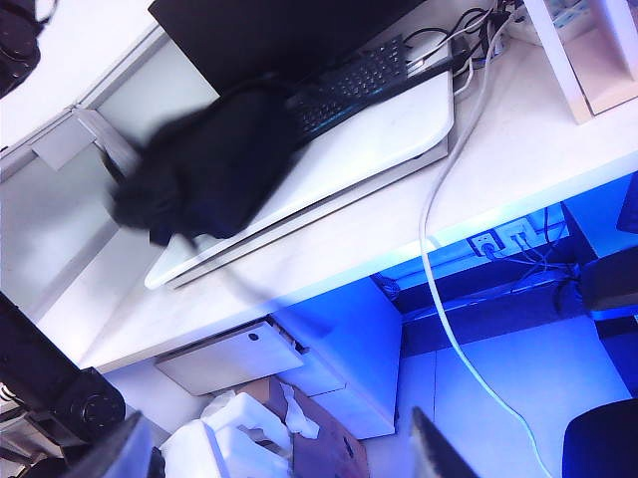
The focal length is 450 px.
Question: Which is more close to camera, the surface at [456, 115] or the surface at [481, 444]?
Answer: surface at [456, 115]

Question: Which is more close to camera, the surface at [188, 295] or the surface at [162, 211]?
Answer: surface at [162, 211]

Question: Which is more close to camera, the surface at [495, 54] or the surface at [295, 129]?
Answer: surface at [495, 54]

